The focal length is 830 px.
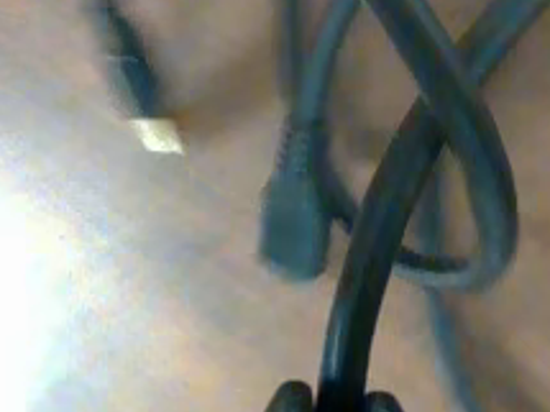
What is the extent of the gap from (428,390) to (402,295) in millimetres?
21

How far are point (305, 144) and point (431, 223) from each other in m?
0.033

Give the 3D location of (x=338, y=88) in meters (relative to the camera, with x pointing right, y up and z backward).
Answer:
(0.016, 0.028, -0.195)

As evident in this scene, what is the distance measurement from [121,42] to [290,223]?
0.230 ft

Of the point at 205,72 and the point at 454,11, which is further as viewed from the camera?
the point at 205,72

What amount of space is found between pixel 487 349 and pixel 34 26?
145mm

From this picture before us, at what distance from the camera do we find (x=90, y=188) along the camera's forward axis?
21.6 centimetres

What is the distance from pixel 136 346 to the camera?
0.208 m

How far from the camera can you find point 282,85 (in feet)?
0.658

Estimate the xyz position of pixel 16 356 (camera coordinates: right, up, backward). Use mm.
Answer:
(-64, -38, -219)

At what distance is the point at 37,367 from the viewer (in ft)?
0.713

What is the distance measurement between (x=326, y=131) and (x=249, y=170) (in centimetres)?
2.3

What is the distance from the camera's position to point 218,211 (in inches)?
8.01

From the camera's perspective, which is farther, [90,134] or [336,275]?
[90,134]

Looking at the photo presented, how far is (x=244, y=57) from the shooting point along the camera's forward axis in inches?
8.07

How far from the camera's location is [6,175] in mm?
226

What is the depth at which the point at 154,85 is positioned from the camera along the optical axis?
0.698 feet

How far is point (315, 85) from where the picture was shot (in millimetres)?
186

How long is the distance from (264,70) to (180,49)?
2.4cm

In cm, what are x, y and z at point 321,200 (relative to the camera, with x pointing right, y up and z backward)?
(1.1, 0.1, -18.3)

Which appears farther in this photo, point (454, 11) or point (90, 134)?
point (90, 134)
